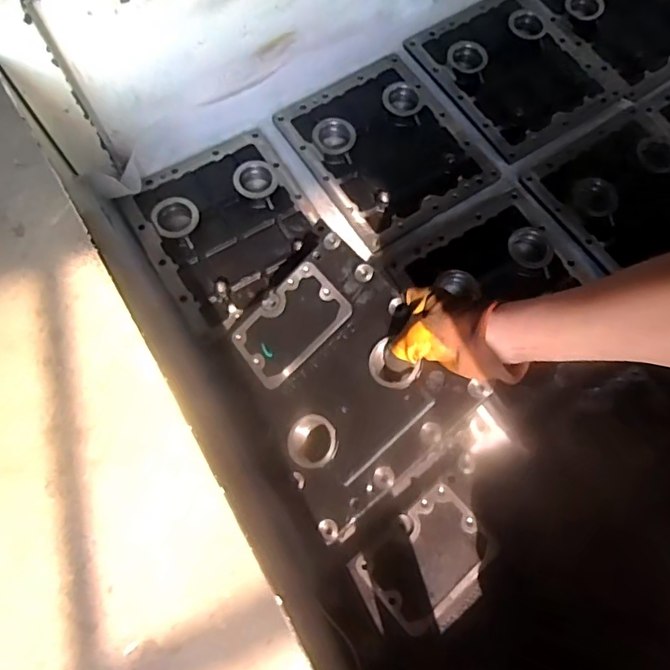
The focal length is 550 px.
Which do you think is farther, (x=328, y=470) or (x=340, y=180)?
(x=340, y=180)

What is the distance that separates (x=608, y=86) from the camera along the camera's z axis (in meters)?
0.795

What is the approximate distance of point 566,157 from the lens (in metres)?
0.741

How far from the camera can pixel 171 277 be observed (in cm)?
67.0

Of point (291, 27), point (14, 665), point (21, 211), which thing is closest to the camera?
point (291, 27)

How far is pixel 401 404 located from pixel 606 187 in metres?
0.427

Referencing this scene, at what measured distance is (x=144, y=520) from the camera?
3.385 ft

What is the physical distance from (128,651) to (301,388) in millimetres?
670

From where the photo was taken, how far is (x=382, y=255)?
2.271 feet

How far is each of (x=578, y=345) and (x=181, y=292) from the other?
0.449m

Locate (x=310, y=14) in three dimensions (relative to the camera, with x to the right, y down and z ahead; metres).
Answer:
(-0.030, -0.397, 0.686)

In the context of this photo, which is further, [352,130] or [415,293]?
[352,130]

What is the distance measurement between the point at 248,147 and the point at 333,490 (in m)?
0.464

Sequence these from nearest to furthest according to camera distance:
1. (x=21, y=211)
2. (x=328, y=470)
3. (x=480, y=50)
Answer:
(x=328, y=470) < (x=480, y=50) < (x=21, y=211)

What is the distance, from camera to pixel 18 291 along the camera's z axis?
117.3 cm

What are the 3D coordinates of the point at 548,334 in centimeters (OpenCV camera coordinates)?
(16.3, 0.0, 42.3)

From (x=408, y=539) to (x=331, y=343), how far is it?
0.210m

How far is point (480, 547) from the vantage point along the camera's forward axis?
0.552m

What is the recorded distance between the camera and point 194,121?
717mm

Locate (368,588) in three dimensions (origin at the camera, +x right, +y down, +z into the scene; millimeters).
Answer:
(32, 242, 531)

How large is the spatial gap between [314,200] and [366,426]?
0.335 m

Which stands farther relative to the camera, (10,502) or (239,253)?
(10,502)

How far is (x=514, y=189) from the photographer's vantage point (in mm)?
732
